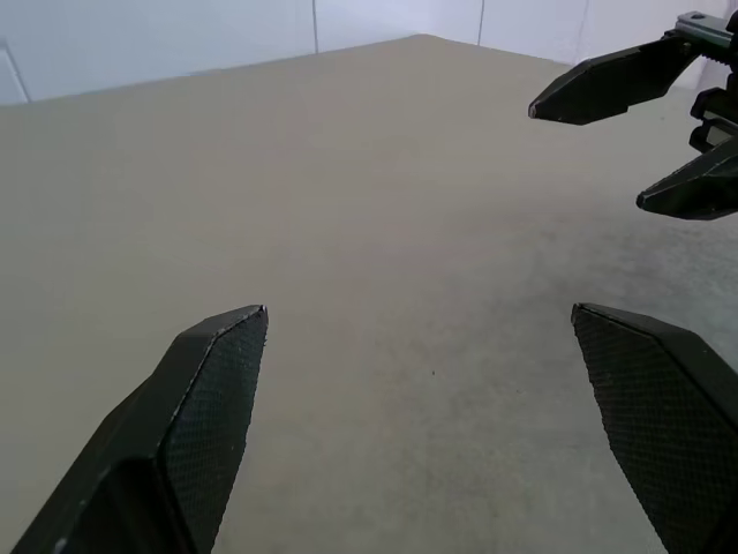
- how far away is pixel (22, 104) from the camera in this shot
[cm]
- About 48.8 cm
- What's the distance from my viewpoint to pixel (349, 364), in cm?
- About 19.5 cm
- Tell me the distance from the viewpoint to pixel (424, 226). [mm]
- About 280 mm
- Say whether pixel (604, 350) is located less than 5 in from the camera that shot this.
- Yes
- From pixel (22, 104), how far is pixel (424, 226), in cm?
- About 49.5 cm
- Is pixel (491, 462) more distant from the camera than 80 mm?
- Yes
